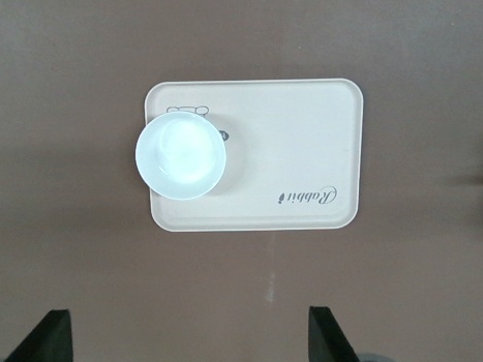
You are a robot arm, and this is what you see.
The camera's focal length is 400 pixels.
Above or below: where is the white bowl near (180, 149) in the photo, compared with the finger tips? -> In the photo, the white bowl near (180, 149) is above the finger tips.
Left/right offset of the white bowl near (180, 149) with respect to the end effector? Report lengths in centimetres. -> To line the gripper up with the white bowl, it needs to move 4 cm to the left.
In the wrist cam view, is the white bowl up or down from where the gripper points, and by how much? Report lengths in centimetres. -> The TCP, moving up or down in the tool frame to center on the white bowl, needs to go 5 cm up.
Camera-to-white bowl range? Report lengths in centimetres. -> The white bowl sits 57 cm from the camera.
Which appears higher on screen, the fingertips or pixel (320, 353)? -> The fingertips are higher in the frame.
